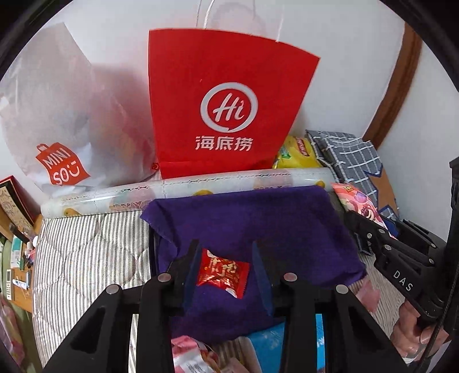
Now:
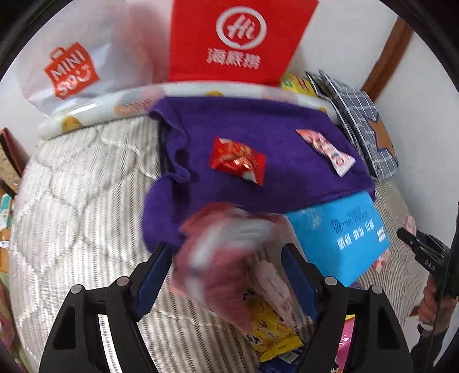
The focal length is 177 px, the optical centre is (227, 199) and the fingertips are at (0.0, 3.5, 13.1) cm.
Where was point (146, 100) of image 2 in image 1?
[137, 202]
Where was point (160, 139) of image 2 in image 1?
[153, 248]
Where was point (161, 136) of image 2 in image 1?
[154, 243]
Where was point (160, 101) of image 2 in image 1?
[150, 203]
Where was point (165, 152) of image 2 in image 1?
[157, 266]
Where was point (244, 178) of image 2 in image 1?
[226, 291]
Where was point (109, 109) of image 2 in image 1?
[104, 207]
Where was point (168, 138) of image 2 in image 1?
[160, 245]
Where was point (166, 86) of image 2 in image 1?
[155, 187]
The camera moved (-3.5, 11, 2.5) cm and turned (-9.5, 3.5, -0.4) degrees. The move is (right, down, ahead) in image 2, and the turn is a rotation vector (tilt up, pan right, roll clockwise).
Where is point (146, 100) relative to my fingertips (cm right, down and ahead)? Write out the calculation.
Same point in image 1: (137, 202)
Lens distortion: too large to triangulate
Estimated depth: about 21.4 cm
Right of the camera: about -12.1 cm
Down from the camera: about -14.9 cm
Offset = (right, down, depth) - fingertips = (-12.1, -14.9, 21.4) - (0.0, 3.5, 13.1) = (-12.1, -18.4, 8.3) cm
Would the fingertips close on that exact spot? no
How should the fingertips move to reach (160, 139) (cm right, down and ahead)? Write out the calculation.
Same point in image 1: (153, 248)
Lens distortion: too large to triangulate
Estimated depth: about 18.4 cm
Right of the camera: about -7.6 cm
Down from the camera: about -6.8 cm
Offset = (right, down, depth) - fingertips = (-7.6, -6.8, 18.4) - (0.0, 3.5, 13.1) = (-7.6, -10.3, 5.3) cm
Would the fingertips close on that exact spot? no
